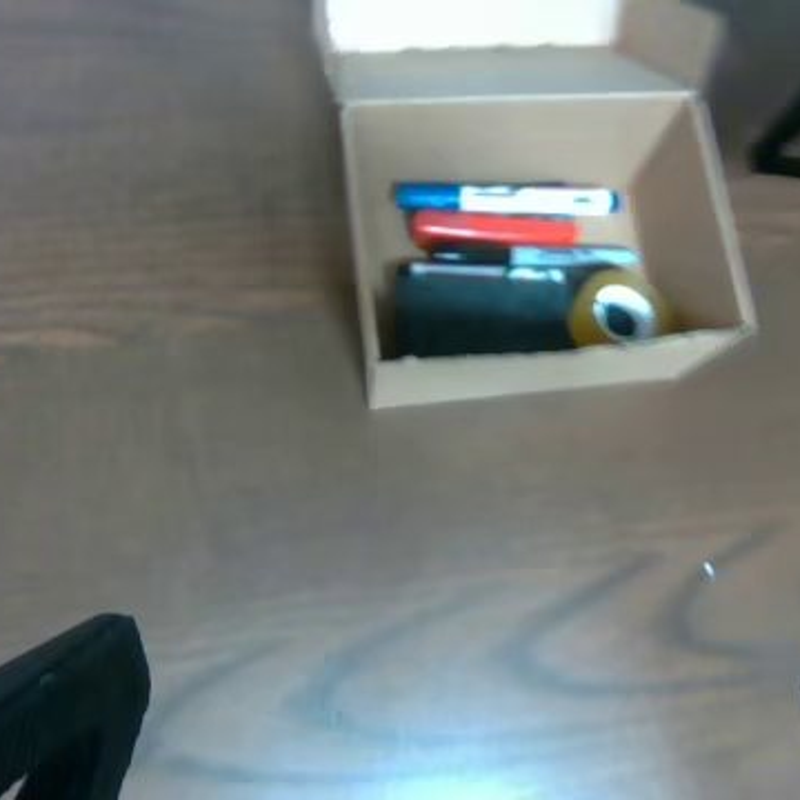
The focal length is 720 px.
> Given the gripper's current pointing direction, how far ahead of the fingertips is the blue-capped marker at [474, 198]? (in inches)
14.5 in forward.
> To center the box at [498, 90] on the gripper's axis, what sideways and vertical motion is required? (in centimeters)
Go 1.4 cm to the right and 5.2 cm up.
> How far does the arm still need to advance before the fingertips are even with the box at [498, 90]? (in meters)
0.349 m ahead.
